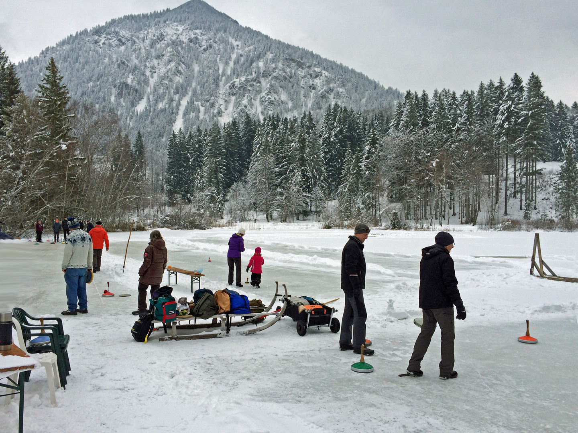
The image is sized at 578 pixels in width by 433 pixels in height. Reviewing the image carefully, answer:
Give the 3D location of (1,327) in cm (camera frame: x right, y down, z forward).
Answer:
(-205, 80, 276)

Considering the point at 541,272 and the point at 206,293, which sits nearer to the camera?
the point at 206,293

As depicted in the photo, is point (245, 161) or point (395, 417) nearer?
point (395, 417)

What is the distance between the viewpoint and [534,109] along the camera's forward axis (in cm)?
5291

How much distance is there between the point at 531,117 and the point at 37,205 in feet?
191

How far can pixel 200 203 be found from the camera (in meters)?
55.9

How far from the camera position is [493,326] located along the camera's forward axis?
23.2ft

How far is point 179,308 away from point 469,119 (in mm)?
64846

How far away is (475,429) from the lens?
137 inches

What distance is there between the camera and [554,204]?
5450 centimetres

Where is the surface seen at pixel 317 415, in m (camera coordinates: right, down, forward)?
(0.27, 1.87, 3.64)

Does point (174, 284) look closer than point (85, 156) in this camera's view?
Yes

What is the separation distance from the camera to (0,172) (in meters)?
18.3

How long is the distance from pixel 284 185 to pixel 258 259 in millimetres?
53648

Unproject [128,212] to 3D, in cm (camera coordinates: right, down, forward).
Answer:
(-1863, -49, 4497)

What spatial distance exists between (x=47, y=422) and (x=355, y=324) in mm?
3718

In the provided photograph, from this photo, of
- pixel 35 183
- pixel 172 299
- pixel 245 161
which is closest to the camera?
pixel 172 299

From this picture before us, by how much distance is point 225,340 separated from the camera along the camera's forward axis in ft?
20.3

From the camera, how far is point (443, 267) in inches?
182

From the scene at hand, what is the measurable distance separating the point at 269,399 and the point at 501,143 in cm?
6196

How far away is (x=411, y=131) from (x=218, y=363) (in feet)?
187

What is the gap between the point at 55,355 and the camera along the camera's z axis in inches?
148

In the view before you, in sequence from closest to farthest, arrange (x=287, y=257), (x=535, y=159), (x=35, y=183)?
1. (x=287, y=257)
2. (x=35, y=183)
3. (x=535, y=159)
